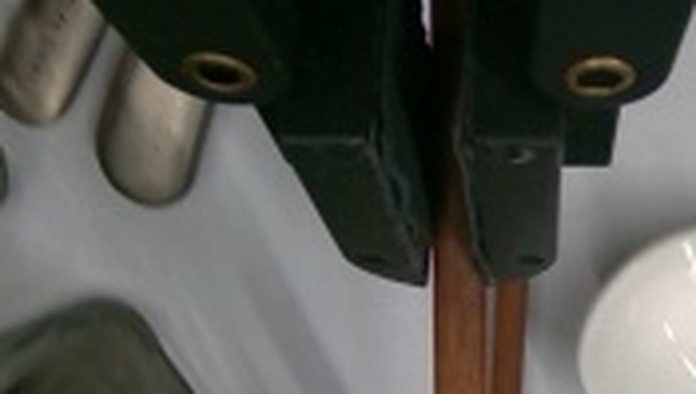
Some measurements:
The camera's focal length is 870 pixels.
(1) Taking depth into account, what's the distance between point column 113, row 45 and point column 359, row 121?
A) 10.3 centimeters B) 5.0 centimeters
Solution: A
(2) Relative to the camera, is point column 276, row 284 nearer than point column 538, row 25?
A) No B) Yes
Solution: A
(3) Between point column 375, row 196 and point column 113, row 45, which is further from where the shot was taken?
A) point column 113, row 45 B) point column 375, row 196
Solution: A
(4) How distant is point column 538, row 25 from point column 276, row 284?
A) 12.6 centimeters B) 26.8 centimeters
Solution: A
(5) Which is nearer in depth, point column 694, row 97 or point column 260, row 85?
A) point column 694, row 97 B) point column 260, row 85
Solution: B
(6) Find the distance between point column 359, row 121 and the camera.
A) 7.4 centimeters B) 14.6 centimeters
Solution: A
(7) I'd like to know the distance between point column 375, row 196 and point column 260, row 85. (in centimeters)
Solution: 1.5 centimeters.
